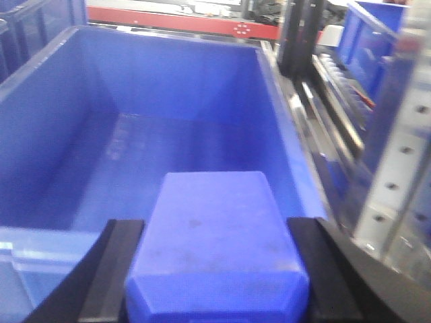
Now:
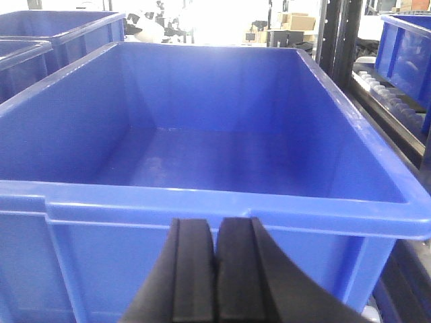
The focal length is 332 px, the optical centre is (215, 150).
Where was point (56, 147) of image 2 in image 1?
[17, 153]
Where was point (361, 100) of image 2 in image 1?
[318, 88]
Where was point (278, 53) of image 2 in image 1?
[239, 50]
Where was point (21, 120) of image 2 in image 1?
out of view
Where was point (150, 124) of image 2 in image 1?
[112, 109]
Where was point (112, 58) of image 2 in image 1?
[72, 46]
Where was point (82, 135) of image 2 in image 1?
[42, 134]
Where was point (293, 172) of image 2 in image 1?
[246, 168]
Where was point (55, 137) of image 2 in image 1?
[15, 144]
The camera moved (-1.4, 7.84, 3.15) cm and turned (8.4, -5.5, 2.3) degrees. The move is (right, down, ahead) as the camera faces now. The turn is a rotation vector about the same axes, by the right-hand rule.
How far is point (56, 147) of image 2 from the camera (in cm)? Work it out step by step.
Match in image 1: (17, 153)
Lens distortion: small
Corrected for the turn = (17, 153) rotated by (-8.4, 5.5, -2.3) degrees = (57, 208)
Shift in y = 208 - 147 = 61 px
Pixels from centre = 208 - 150 = 58 px
Depth = (focal length × move down - pixels from centre × move ahead) / shift = (332 × 7.84 - 58 × 3.15) / 61 = (2602.88 - 182.7) / 61 = 2420.18 / 61 = 39.7 cm
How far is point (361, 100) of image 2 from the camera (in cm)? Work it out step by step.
Match in image 1: (318, 88)
Lens distortion: small
Corrected for the turn = (318, 88) rotated by (-8.4, 5.5, -2.3) degrees = (350, 131)
Shift in y = 131 - 100 = 31 px
Pixels from centre = 131 - 150 = -19 px
Depth = (focal length × move down - pixels from centre × move ahead) / shift = (332 × 7.84 - (-19) × 3.15) / 31 = (2602.88 - (-59.85)) / 31 = 2662.73 / 31 = 85.9 cm
